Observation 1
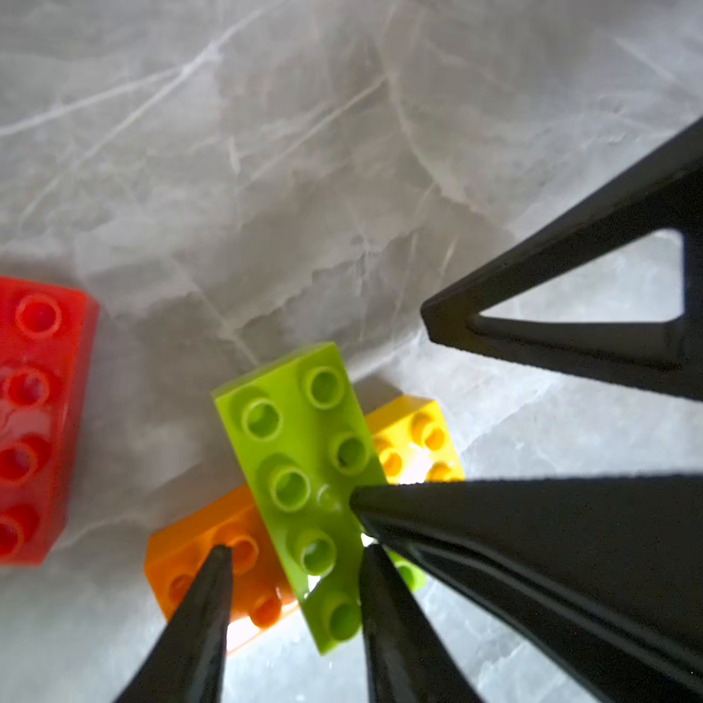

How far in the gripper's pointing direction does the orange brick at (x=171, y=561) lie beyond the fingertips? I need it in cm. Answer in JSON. {"result_cm": 0.6}
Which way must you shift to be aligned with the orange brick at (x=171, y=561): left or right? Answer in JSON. {"result": "left"}
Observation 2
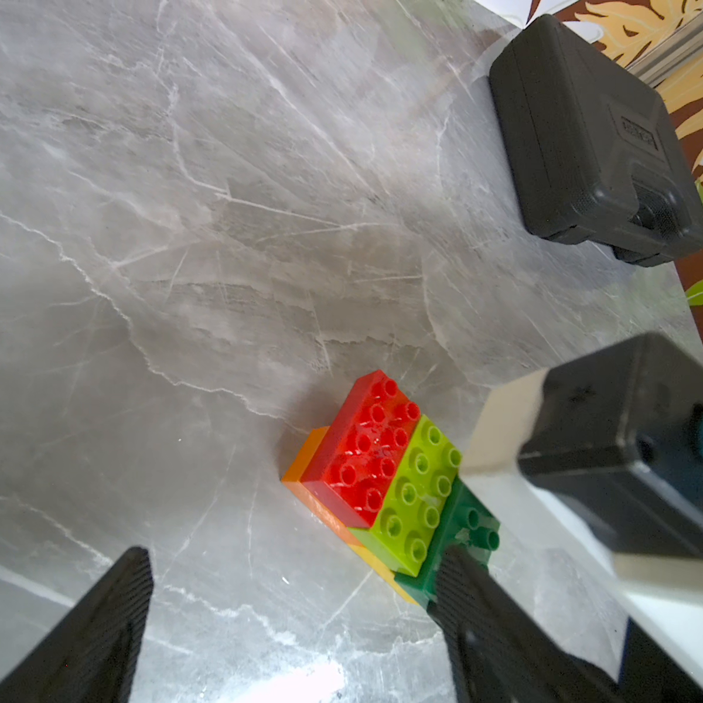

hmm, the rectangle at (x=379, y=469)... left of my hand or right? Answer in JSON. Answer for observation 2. {"result": "right"}
